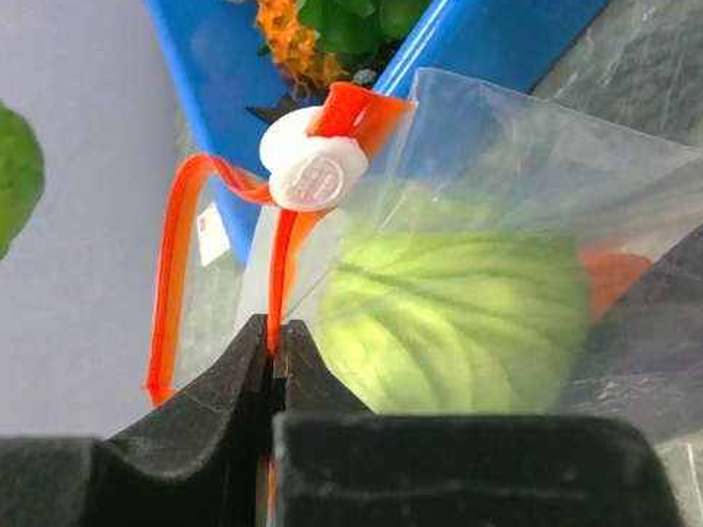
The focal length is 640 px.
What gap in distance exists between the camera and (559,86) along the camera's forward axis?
0.373 meters

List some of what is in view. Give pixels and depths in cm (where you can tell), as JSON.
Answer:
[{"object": "zip-top bag", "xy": [490, 130]}, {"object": "zipper", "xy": [168, 276]}, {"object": "white slider", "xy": [313, 171]}, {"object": "green cabbage", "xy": [453, 320], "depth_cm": 19.6}]

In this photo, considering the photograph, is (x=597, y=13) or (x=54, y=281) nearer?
(x=597, y=13)

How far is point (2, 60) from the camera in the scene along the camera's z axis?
699 millimetres

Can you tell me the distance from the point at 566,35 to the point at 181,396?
0.326 m

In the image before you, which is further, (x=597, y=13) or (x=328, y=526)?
(x=597, y=13)

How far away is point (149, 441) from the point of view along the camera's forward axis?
0.078m

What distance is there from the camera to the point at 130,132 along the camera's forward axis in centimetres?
78.7

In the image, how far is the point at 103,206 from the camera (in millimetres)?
751

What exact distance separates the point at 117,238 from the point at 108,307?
8.5 cm

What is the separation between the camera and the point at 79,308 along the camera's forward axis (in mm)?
714

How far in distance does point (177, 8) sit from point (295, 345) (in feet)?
1.638

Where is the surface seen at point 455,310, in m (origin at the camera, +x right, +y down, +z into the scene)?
(0.031, 0.014, 0.197)

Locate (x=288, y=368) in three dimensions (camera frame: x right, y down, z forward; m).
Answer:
(-0.011, 0.018, 0.109)

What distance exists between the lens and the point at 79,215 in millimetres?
730

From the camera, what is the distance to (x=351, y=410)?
0.090 metres

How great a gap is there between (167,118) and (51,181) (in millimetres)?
179

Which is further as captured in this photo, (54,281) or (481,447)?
(54,281)
